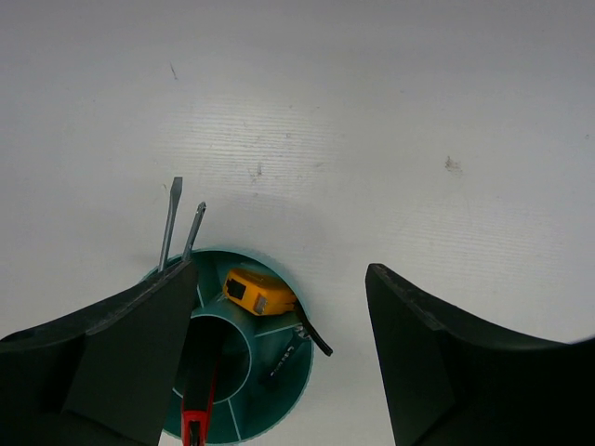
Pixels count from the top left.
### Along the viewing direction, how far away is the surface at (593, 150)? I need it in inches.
14.2in

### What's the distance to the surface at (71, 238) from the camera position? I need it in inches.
14.3in

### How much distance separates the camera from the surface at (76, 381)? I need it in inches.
2.7in

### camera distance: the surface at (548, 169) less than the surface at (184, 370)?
No

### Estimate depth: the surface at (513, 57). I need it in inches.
14.3in

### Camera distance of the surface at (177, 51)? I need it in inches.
14.3in

